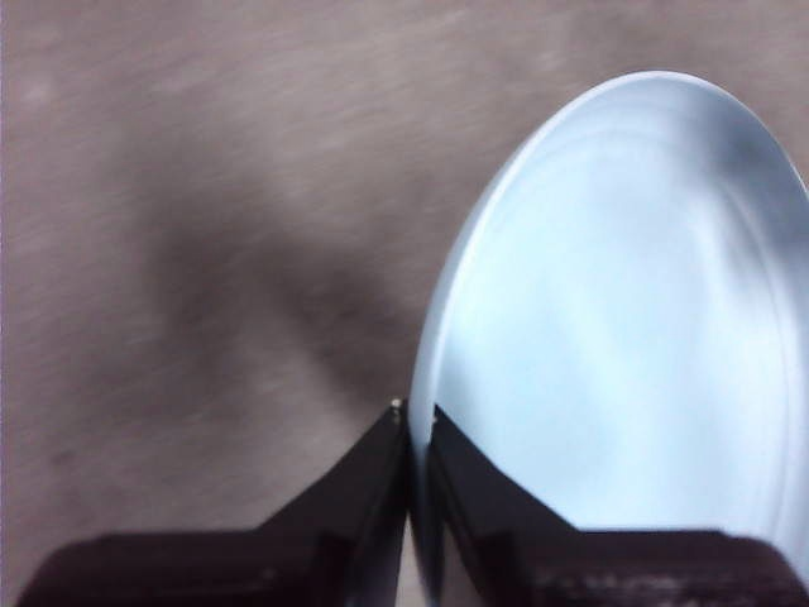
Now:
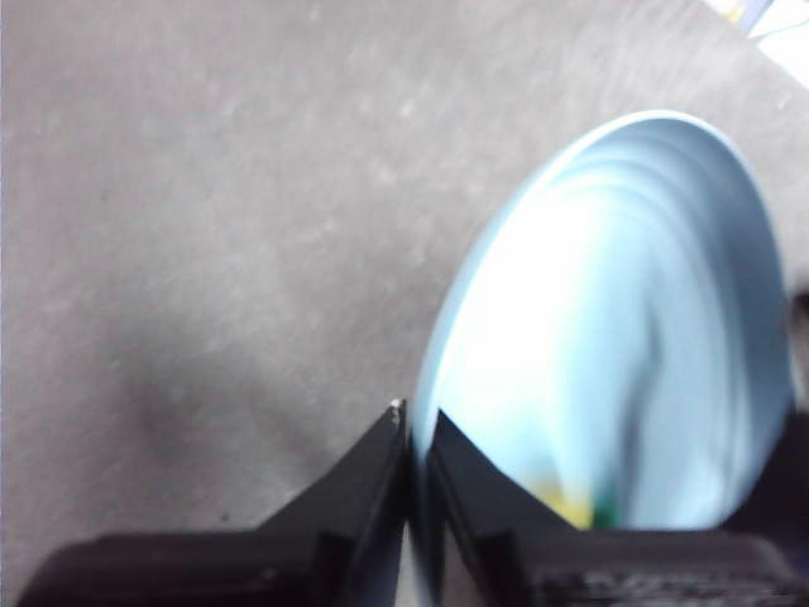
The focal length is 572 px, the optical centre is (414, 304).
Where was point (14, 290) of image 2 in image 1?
[147, 61]
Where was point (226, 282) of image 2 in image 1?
[362, 70]
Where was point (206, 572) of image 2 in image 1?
on the gripper
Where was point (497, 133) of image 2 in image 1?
out of view
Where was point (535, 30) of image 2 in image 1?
out of view
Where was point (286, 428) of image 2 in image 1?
[428, 230]
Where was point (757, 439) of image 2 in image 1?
out of view
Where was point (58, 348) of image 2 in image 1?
[198, 126]
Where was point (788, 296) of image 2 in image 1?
out of view
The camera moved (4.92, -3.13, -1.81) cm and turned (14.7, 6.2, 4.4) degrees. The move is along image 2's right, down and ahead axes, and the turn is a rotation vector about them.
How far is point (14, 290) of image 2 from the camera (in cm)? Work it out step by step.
In image 1: (147, 61)
Lens distortion: small
Without the rotation = (147, 61) rotated by (-14.7, -6.2, -4.4) degrees = (76, 234)
Parallax in x = 76 - 14 = 62 px
Pixels from centre = 76 - 414 = -338 px
Depth = (focal length * move right - pixels from centre * move ahead) / parallax = (572 * 4.92 - (-338) * (-1.81)) / 62 = (2814.24 - 611.78) / 62 = 2202.46 / 62 = 35.5 cm
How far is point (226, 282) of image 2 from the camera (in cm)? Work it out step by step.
In image 1: (362, 70)
Lens distortion: small
Without the rotation = (362, 70) rotated by (-14.7, -6.2, -4.4) degrees = (292, 232)
Parallax in x = 292 - 226 = 66 px
Pixels from centre = 292 - 414 = -122 px
Depth = (focal length * move right - pixels from centre * move ahead) / parallax = (572 * 4.92 - (-122) * (-1.81)) / 66 = (2814.24 - 220.82) / 66 = 2593.42 / 66 = 39.3 cm
